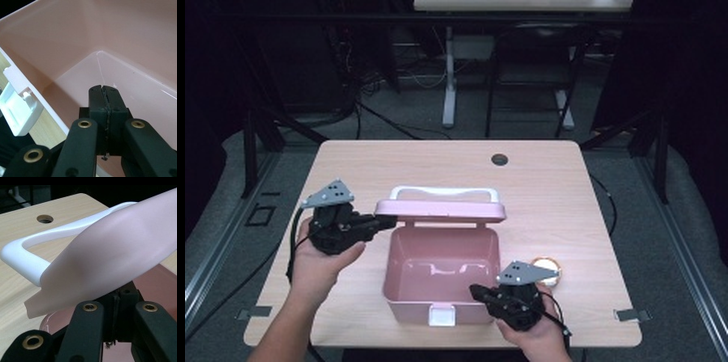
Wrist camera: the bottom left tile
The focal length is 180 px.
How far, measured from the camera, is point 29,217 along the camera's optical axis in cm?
53.4

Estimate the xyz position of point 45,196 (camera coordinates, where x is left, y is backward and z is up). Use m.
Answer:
(0.473, -1.963, 0.855)

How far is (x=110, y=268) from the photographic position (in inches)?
2.98

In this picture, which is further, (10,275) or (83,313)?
(10,275)

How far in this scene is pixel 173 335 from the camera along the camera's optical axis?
57mm

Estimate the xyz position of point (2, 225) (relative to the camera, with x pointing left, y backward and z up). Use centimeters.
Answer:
(23.7, -48.8, 13.3)

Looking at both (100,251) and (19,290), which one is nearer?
(100,251)

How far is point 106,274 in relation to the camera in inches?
3.02

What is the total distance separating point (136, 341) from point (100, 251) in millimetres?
43

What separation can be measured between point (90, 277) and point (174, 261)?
1.637 feet

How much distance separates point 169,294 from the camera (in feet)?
0.972

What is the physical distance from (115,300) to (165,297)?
255 millimetres

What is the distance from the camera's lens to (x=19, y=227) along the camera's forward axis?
1.618 ft

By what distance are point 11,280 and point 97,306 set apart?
0.339 metres

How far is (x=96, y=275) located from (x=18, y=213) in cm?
54.0

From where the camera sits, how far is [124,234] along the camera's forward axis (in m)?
0.073

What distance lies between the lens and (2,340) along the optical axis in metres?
0.291

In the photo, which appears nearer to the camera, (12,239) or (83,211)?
(12,239)

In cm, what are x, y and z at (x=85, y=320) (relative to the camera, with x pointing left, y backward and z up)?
(0.1, -6.6, -1.8)

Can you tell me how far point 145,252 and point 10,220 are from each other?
1.711 feet

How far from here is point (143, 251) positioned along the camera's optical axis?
0.074m

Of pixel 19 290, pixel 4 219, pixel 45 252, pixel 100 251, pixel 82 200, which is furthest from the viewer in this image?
pixel 82 200

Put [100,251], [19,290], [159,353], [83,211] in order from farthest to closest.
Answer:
[83,211], [19,290], [100,251], [159,353]
